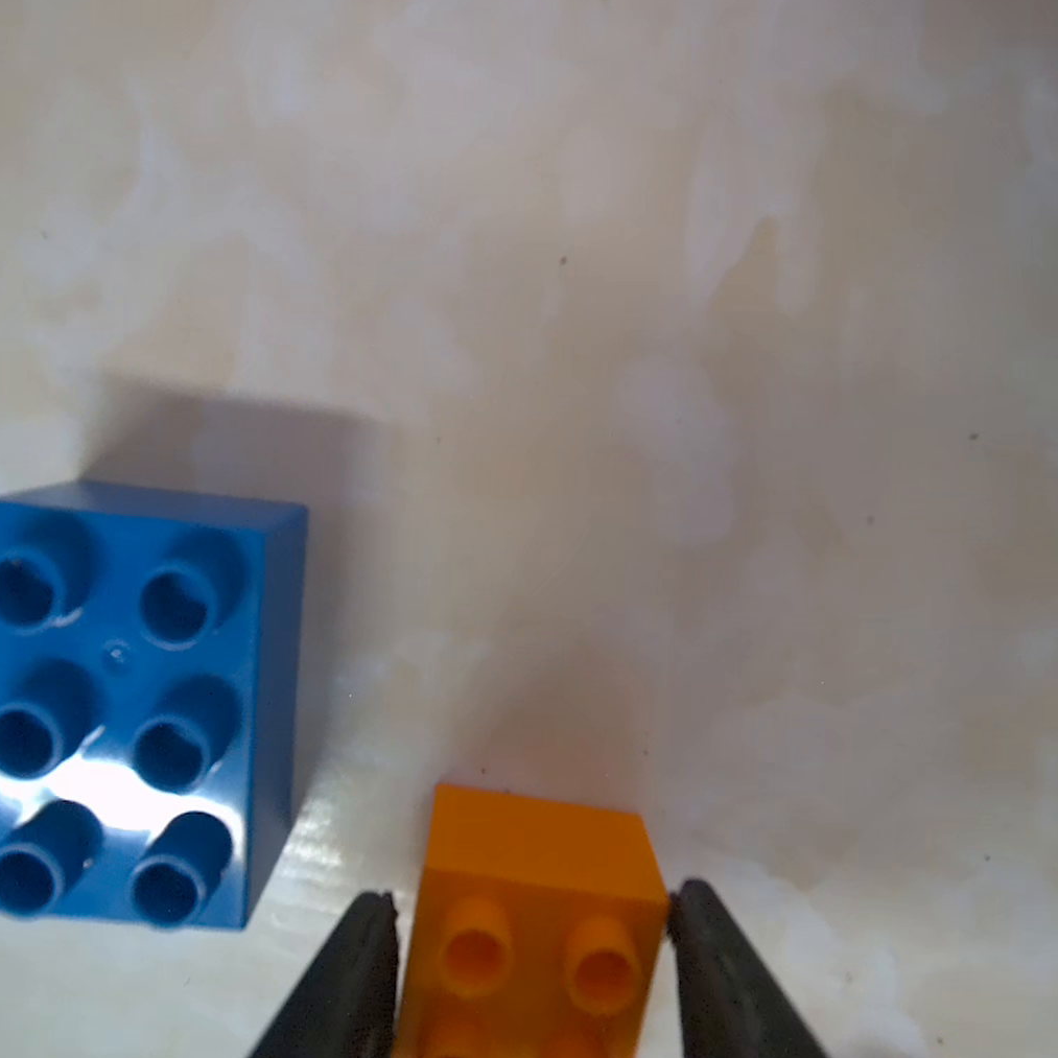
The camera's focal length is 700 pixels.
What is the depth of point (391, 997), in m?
0.09
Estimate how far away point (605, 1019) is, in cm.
8.7
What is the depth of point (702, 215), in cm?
10.0
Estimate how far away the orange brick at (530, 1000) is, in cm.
8.5
